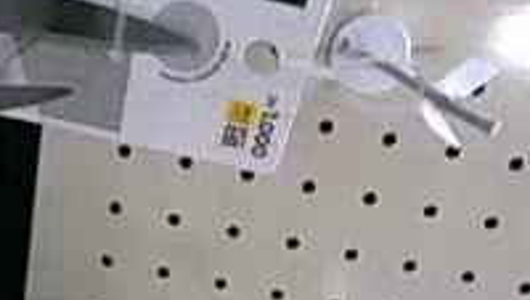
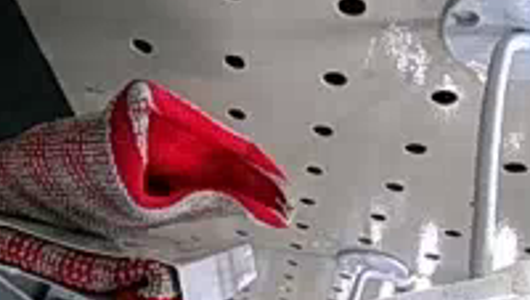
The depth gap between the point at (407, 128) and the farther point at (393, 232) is 0.072 meters.
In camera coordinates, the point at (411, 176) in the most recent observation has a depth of 0.214 meters.
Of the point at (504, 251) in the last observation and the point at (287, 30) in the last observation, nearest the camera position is the point at (287, 30) in the last observation.
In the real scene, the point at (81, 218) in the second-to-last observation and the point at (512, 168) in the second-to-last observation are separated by 0.205 meters, point to point.
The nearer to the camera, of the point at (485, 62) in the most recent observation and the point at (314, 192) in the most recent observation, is the point at (485, 62) in the most recent observation.
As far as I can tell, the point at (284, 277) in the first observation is 0.292 meters from the camera.
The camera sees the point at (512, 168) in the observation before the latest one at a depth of 0.289 meters.
